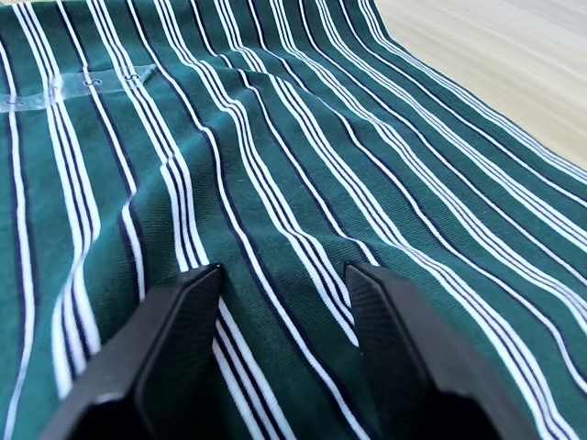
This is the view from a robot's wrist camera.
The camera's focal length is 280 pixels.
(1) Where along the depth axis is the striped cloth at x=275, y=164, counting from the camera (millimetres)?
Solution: Roughly 141 millimetres.
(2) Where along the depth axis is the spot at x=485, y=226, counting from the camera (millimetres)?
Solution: Roughly 133 millimetres.
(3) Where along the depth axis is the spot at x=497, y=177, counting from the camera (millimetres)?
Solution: Roughly 151 millimetres.
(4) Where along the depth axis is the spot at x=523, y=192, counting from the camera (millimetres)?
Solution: Roughly 147 millimetres.
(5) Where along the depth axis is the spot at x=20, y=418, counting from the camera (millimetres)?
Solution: Roughly 74 millimetres.
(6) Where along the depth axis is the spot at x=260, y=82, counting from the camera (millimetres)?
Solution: Roughly 177 millimetres.
